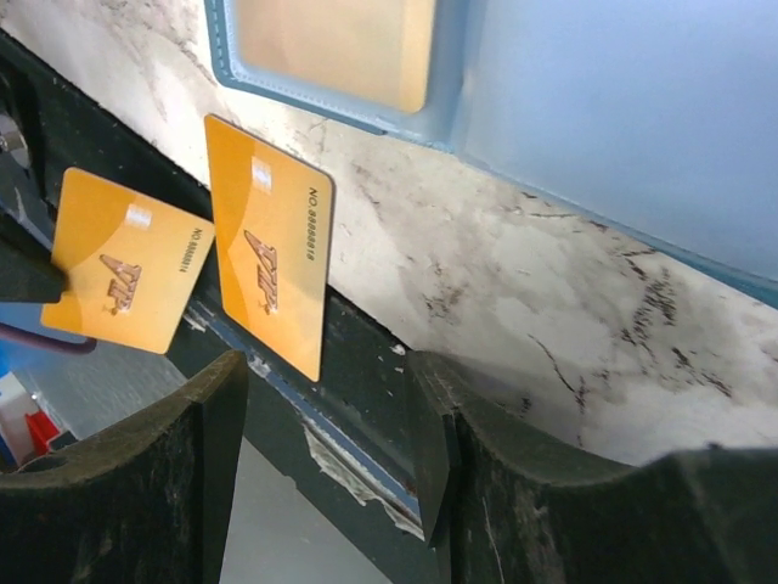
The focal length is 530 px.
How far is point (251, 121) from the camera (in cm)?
15.1
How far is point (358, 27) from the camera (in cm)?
10.1
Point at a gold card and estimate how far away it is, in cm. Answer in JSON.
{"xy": [349, 45], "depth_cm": 10.4}
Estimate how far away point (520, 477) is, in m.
0.060
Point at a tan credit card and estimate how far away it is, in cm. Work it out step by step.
Pixel: (130, 242)
Edge pixels: (55, 244), (188, 297)
Apparent size = sqrt((188 - 55)^2 + (297 - 244)^2) = 143 px
Physical size: about 5.3 cm
Depth = focal length * physical size / apparent size = 530 * 5.3 / 143 = 19.6 cm
